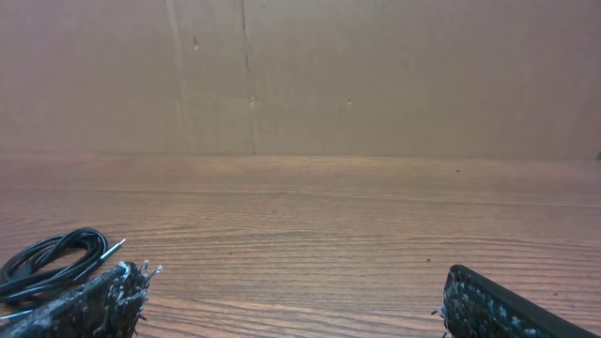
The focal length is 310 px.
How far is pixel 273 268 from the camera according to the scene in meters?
0.352

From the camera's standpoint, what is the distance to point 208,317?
0.966 feet

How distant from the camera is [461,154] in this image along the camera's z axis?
60.9cm

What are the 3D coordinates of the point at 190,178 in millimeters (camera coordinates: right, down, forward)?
(-200, 22, 565)

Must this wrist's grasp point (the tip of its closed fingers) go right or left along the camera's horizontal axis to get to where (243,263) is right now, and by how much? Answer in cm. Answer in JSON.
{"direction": "left", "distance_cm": 6.4}

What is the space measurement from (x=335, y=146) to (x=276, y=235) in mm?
282

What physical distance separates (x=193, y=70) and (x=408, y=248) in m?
0.502

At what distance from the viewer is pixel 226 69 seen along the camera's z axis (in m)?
0.591

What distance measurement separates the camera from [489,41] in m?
0.522

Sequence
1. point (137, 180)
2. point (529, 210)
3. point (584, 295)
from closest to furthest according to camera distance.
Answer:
point (584, 295) < point (529, 210) < point (137, 180)

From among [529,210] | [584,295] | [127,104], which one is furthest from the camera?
[127,104]

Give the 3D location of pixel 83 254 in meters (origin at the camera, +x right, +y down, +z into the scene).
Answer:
(-0.272, 0.111, 0.382)

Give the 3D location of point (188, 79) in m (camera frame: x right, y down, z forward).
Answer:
(-0.219, -0.176, 0.608)

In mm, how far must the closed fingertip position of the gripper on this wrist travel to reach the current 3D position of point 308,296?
241

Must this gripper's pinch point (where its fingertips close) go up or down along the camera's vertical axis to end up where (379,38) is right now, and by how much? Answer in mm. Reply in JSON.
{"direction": "up", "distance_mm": 264}

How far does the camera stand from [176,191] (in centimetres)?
52.6

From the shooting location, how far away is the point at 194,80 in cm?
60.7

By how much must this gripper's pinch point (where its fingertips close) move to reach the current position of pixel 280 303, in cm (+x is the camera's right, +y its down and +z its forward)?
(-1.8, 10.3, 21.3)

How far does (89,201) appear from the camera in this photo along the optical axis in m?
0.504

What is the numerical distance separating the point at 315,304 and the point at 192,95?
0.484 metres

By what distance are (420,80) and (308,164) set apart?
0.855 feet

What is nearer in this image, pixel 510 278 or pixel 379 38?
pixel 510 278

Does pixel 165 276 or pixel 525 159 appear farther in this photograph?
pixel 525 159

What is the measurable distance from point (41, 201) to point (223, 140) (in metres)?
0.329

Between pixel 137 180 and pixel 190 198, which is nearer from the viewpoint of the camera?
pixel 190 198

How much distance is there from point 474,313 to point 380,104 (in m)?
0.542

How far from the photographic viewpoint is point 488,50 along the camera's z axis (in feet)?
1.730
